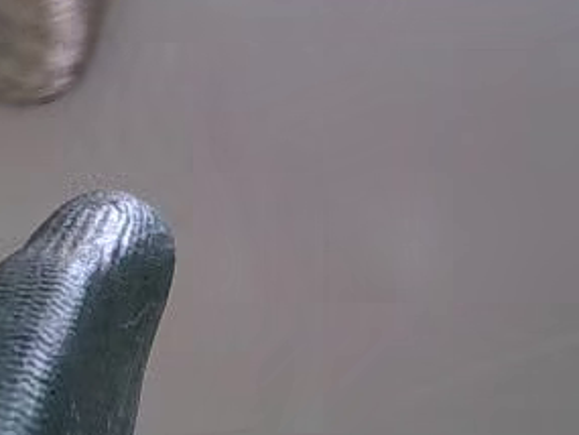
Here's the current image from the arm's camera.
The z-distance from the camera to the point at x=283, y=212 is 36.5 centimeters.
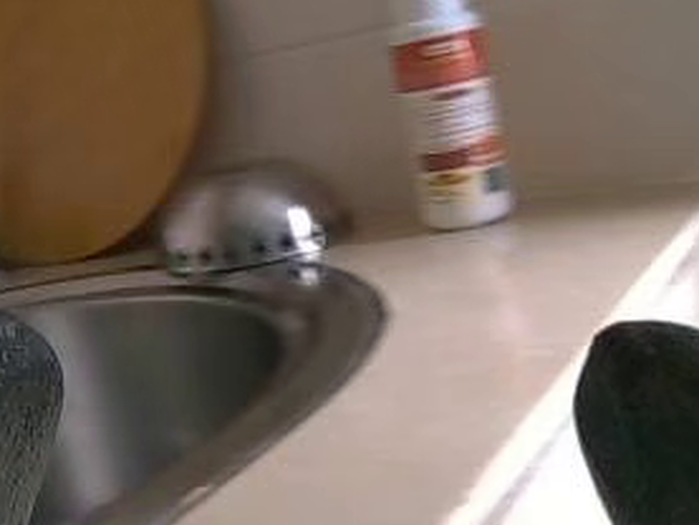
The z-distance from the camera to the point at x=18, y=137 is 74.4 centimeters.
